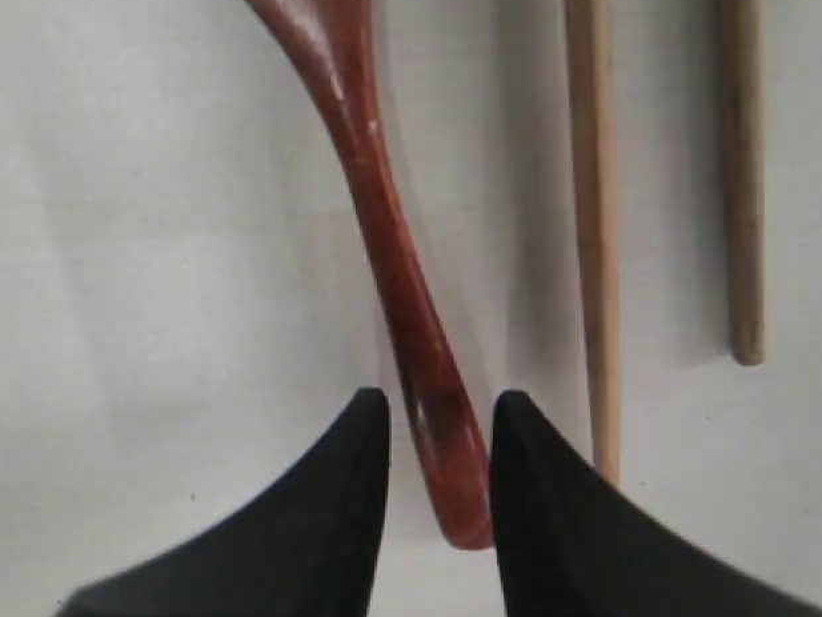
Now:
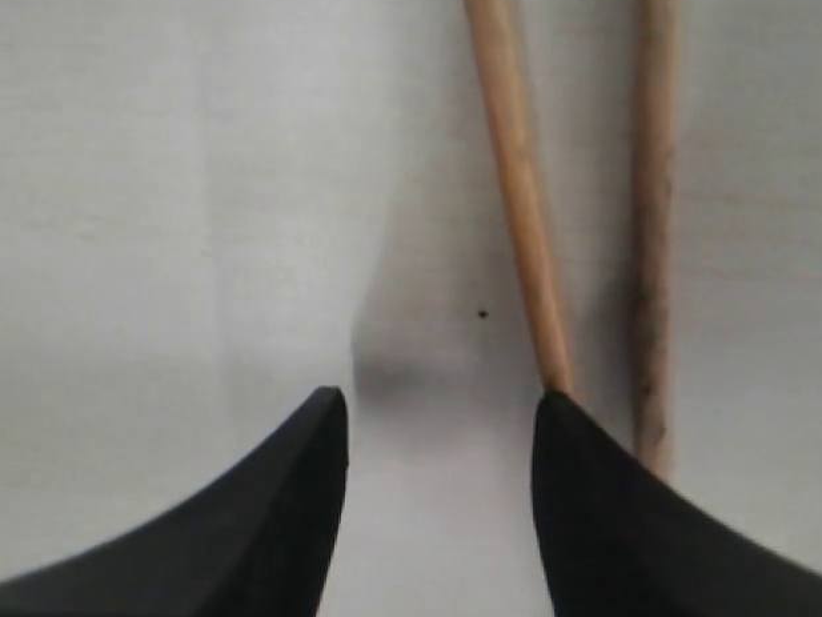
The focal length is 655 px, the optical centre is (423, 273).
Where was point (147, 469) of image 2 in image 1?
[102, 175]
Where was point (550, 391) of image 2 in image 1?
on the gripper
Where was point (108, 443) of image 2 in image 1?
[42, 140]
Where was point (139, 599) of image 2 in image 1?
on the gripper
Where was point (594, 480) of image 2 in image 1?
on the gripper
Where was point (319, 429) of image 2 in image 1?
on the gripper
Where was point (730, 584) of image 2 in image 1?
on the gripper
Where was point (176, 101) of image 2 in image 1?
out of view
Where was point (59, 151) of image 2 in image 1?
out of view
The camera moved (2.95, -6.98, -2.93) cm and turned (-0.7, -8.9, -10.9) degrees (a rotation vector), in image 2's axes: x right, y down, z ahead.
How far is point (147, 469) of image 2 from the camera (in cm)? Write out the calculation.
In image 1: (102, 175)
Lens distortion: small
Corrected for the turn = (102, 175) rotated by (0.7, 8.9, 10.9) degrees = (242, 126)
Disparity in y = 126 - 469 = -343 px
Pixels from centre = 126 - 273 = -147 px
Depth = (focal length * move down - pixels from centre * move ahead) / disparity = (655 * (-6.98) - (-147) * (-2.93)) / (-343) = (-4571.9 - 430.71) / (-343) = -5002.61 / (-343) = 14.6 cm
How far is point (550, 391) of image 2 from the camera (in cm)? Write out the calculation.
In image 1: it moves with the camera, so can't triangulate
Estimated depth: about 11.8 cm
